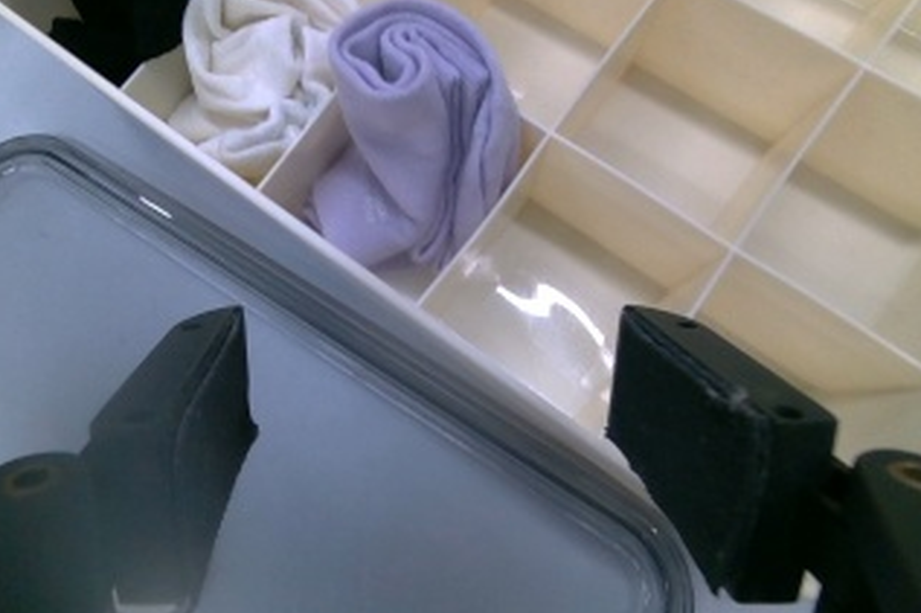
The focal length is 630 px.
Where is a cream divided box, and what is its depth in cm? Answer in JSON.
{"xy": [652, 210], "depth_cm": 17.4}
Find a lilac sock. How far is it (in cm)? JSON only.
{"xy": [405, 196], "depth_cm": 18.3}
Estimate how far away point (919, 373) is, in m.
0.154
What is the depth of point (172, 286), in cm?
23.0
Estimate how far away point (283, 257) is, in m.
0.226
